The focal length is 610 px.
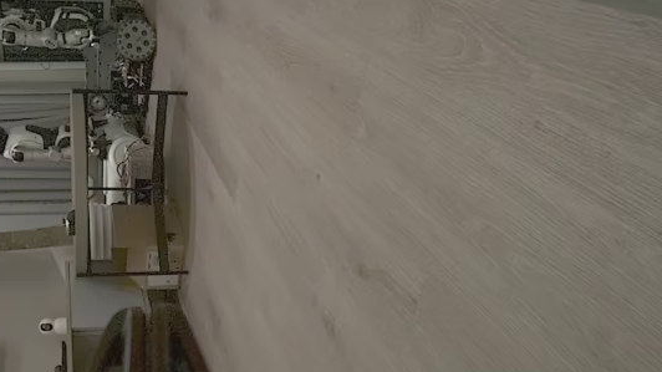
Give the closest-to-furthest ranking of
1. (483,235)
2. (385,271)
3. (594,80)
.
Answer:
(594,80) → (483,235) → (385,271)

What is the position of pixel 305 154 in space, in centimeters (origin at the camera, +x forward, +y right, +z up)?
(134.3, -5.5, 6.2)

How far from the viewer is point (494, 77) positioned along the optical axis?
31.91 inches

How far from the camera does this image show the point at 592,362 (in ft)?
2.234

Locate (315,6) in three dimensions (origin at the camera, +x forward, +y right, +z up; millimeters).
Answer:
(1286, -35, 348)

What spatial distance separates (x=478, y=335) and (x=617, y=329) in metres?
0.204

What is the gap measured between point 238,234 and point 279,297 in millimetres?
383

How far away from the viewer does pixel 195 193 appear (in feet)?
7.784

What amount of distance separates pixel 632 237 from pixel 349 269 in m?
0.576

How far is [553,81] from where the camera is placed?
0.732 metres

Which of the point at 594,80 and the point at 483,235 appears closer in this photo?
the point at 594,80

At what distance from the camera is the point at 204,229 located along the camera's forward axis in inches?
87.42

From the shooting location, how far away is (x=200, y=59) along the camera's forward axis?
2248 mm

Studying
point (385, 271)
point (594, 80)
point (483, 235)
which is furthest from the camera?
point (385, 271)

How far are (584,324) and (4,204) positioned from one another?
380.7 centimetres

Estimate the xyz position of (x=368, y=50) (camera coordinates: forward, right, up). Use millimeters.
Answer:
(1091, 55, 218)

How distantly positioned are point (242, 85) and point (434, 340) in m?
1.047

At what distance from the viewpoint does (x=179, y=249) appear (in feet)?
8.654

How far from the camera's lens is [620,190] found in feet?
2.160

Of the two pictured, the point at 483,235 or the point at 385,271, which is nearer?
the point at 483,235

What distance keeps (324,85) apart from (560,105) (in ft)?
1.957

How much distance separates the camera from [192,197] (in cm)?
241.7
